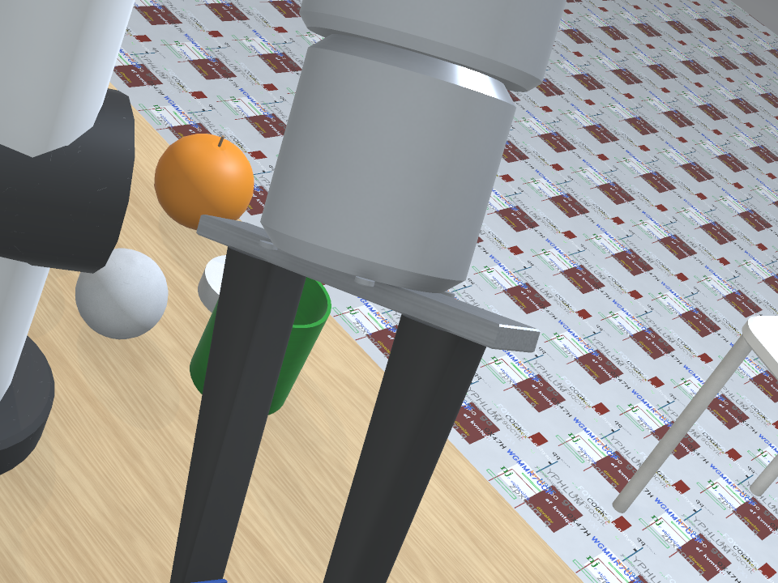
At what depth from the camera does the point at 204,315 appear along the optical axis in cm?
101.8

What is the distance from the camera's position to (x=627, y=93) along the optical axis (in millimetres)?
3882

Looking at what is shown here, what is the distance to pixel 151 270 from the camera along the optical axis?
928 mm

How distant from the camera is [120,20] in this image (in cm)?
66.6

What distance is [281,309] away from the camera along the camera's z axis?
353 mm

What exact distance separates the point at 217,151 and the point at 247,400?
2.397ft

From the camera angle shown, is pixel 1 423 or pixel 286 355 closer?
pixel 1 423

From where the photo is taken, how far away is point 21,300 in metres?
0.754

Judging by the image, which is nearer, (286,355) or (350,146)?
(350,146)

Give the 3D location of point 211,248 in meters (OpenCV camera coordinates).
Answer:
(-0.150, -0.037, 1.089)

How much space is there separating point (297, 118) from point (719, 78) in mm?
4204

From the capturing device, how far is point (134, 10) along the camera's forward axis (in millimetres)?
3020

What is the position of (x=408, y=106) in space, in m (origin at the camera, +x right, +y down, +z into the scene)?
(0.004, -0.044, 0.304)

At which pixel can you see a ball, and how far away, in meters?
[122, 295], 0.912 meters

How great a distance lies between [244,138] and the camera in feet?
9.138

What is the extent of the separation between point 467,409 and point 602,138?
1.405 meters

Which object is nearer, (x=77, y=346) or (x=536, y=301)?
(x=77, y=346)

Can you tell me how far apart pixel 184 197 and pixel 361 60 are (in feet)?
2.502
